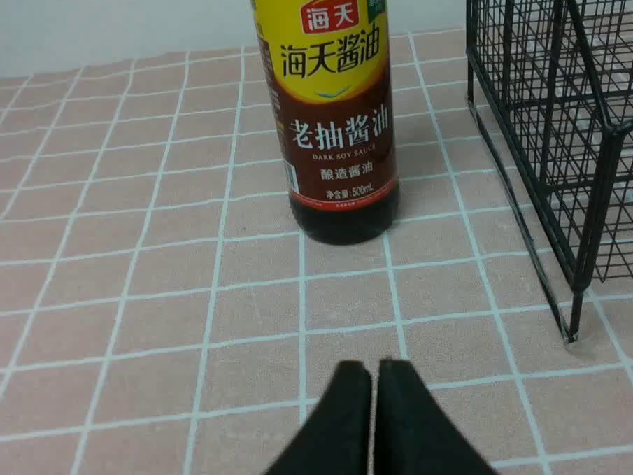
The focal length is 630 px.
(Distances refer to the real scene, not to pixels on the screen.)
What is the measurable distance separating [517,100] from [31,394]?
0.328m

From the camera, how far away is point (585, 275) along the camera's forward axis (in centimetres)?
27.5

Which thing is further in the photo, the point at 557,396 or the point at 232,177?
the point at 232,177

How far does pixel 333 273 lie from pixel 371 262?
0.024 meters

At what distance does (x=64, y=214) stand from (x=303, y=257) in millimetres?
177

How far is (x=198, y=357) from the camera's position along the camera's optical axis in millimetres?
327

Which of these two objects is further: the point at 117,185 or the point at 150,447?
the point at 117,185

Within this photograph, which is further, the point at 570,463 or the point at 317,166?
the point at 317,166

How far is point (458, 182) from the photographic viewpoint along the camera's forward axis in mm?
420

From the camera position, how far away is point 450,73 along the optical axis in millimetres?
547

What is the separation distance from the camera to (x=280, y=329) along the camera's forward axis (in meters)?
0.336

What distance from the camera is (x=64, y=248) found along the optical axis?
41.3 cm

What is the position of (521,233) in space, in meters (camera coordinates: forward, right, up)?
(0.371, 0.123, 0.003)

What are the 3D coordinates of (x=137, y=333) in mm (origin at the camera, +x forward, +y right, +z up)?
(346, -95, -51)

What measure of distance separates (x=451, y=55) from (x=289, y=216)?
26.4 centimetres

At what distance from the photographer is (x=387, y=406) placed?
96 mm

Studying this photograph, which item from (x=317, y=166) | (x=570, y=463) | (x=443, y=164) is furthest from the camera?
(x=443, y=164)

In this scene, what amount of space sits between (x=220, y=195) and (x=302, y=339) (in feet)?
0.496

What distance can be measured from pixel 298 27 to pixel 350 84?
1.51 inches

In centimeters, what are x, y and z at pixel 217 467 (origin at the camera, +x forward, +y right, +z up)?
(27.6, -4.2, -10.0)

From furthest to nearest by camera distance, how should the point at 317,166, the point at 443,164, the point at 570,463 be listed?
the point at 443,164, the point at 317,166, the point at 570,463

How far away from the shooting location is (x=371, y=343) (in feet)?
1.046

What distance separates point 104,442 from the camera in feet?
0.962
